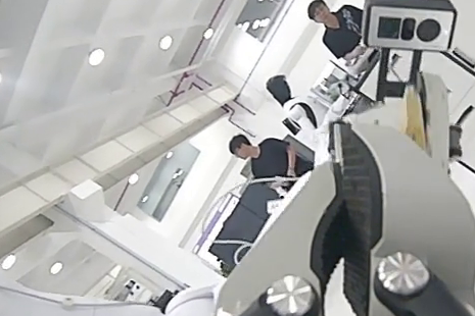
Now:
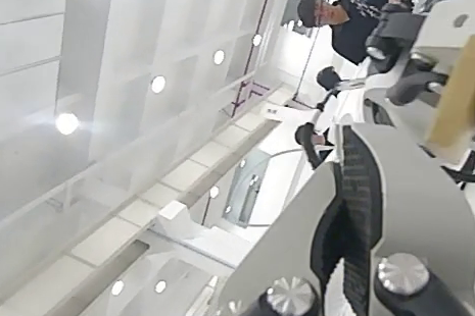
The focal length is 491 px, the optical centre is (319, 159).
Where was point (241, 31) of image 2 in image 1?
[194, 21]
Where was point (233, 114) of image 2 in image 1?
[169, 103]
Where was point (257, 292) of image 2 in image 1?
on the gripper
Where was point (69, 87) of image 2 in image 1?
out of view
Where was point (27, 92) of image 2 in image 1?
out of view
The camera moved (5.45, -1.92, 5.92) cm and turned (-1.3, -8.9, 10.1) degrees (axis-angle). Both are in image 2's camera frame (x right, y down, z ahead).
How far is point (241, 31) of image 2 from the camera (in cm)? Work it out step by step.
Same point in image 1: (194, 21)
Lens distortion: small
Without the rotation = (194, 21) rotated by (1.3, 8.9, -10.1) degrees = (249, 30)
Disparity in x = 249 - 241 = 8 px, too small to triangulate
Depth by eye ≈ 619.4 cm
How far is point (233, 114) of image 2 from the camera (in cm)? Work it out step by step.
Same point in image 1: (169, 103)
Lens distortion: small
Without the rotation = (169, 103) rotated by (1.3, 8.9, -10.1) degrees = (241, 114)
Disparity in x = 241 - 233 = 8 px, too small to triangulate
Depth by eye ≈ 652.0 cm
